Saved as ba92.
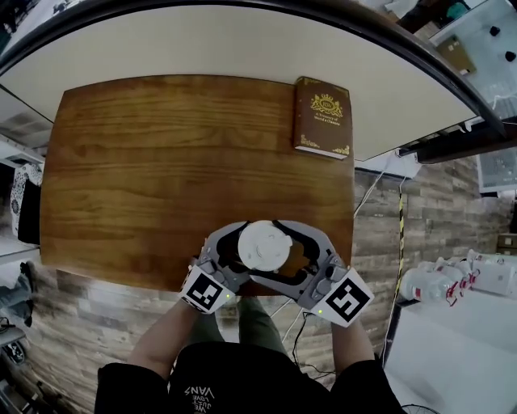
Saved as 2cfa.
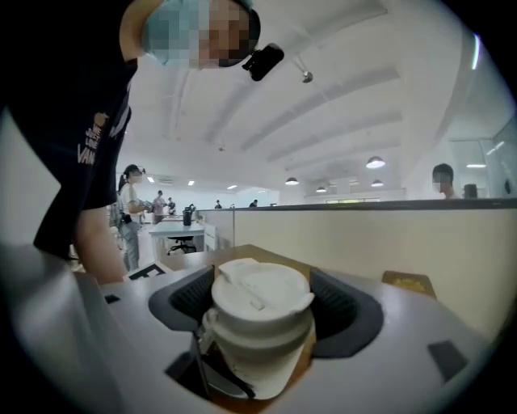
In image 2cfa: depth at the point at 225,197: 4.89 m.
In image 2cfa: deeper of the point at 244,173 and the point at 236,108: The point at 244,173.
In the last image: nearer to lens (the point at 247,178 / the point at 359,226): The point at 359,226.
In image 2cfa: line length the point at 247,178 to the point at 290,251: 4.27 m.
